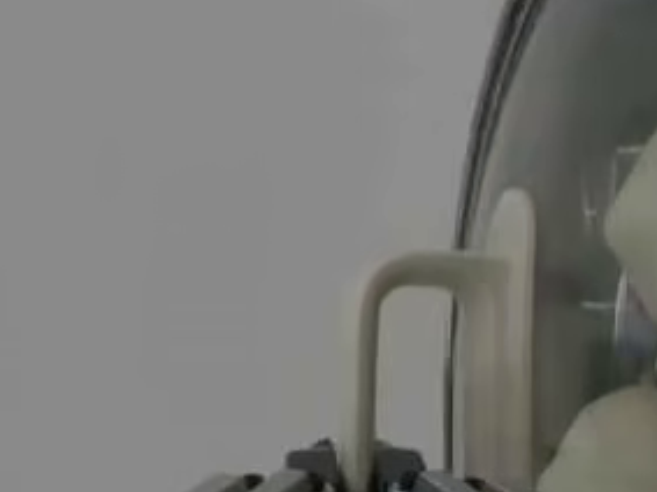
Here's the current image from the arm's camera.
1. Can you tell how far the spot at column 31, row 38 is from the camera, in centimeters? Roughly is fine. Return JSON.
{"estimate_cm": 53}
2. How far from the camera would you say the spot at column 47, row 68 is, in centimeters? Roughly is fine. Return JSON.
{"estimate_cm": 53}
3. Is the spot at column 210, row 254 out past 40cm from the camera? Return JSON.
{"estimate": true}
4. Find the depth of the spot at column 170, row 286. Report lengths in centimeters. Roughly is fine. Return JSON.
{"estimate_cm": 50}
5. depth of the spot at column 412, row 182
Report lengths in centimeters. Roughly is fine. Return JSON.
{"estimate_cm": 53}
